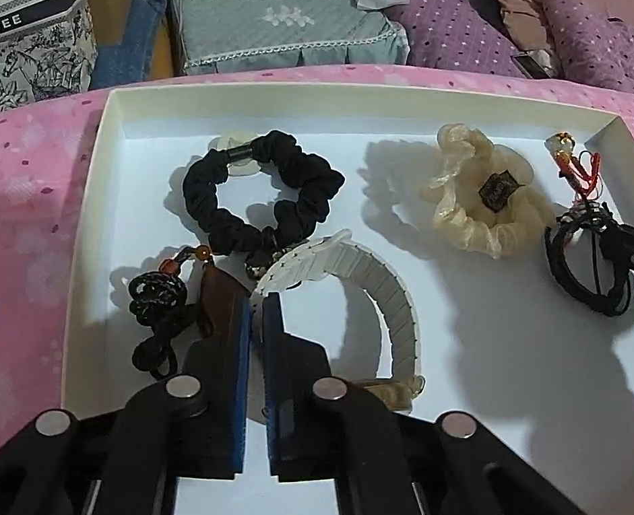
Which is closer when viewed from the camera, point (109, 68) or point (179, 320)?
point (179, 320)

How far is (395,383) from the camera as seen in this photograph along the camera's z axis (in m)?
0.128

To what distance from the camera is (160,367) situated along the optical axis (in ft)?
0.464

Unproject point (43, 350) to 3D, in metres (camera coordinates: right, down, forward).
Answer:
(-0.105, 0.040, 0.135)

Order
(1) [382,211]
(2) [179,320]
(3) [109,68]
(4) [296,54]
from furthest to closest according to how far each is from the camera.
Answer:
(4) [296,54]
(3) [109,68]
(1) [382,211]
(2) [179,320]

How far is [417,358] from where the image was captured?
0.136 metres

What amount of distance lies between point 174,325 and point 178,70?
68.9 centimetres

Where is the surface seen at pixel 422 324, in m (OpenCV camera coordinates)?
(0.045, 0.029, 0.173)

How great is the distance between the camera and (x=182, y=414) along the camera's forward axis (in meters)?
0.071

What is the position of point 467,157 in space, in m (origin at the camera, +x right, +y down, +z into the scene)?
(0.071, -0.044, 0.182)

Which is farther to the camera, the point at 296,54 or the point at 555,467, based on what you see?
the point at 296,54

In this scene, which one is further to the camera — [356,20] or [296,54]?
[356,20]

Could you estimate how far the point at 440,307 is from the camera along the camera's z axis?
0.584ft

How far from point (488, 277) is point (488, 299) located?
12 millimetres

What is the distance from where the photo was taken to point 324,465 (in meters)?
0.069

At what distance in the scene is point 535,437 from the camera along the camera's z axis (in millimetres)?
159

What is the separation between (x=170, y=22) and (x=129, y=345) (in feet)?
2.774

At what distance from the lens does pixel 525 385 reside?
0.554 feet

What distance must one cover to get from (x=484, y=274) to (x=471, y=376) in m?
0.050

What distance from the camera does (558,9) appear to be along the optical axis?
0.714 meters

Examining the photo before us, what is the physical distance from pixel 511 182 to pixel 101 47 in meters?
0.731

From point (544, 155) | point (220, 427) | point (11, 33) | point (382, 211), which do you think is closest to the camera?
point (220, 427)

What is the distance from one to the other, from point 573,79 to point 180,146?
0.879 metres
